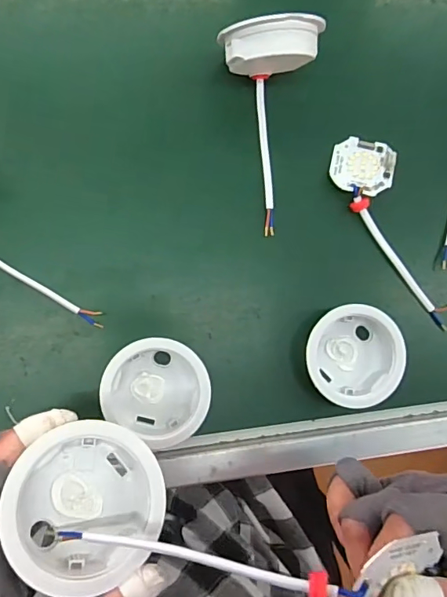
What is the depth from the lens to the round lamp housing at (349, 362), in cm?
35.5
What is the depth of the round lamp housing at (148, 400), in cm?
33.3
